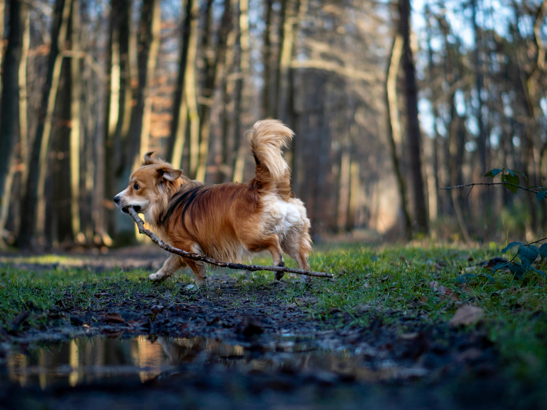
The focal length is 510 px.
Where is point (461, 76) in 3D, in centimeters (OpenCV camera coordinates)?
(677, -462, 1873)

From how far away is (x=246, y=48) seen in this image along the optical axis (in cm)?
1869

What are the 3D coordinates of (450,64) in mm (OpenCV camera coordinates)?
(6655, -5278, 19522)

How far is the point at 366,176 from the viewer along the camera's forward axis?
42530 millimetres

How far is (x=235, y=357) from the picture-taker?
313 centimetres

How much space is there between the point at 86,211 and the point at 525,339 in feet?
69.5

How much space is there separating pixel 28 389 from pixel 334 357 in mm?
1730

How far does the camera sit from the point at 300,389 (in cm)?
242

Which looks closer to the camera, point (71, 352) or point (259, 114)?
point (71, 352)

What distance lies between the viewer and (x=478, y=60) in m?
16.3

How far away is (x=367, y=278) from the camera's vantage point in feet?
18.3

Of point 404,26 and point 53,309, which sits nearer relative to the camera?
point 53,309

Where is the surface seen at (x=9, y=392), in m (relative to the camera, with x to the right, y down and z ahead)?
(-1.24, 0.88, 2.32)

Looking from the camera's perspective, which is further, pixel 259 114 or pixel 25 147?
pixel 259 114

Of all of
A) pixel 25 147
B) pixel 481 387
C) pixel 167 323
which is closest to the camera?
pixel 481 387

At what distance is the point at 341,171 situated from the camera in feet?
108

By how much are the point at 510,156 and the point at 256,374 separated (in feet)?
73.0

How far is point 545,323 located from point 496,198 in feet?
75.2

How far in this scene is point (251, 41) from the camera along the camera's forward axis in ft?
72.0

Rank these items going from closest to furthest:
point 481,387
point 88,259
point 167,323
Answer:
1. point 481,387
2. point 167,323
3. point 88,259

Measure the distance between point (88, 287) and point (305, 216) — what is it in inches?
98.2

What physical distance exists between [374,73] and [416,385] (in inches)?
704

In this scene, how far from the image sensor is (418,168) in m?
12.7
